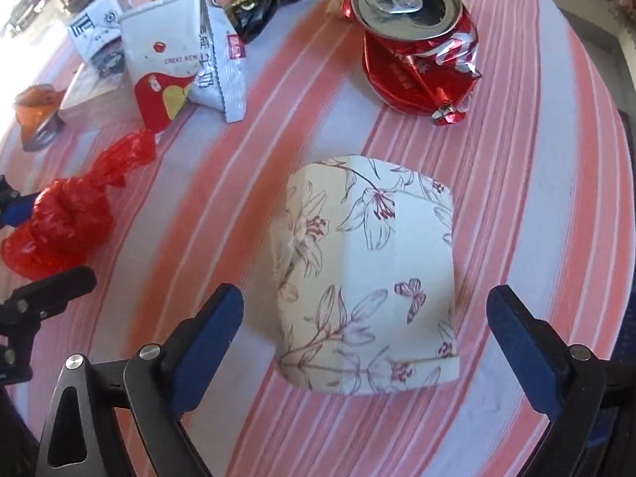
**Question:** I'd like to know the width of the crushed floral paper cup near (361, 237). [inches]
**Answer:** 2.6

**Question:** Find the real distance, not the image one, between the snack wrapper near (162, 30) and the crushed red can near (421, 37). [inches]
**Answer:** 5.0

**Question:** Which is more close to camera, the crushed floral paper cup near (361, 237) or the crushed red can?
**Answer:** crushed floral paper cup

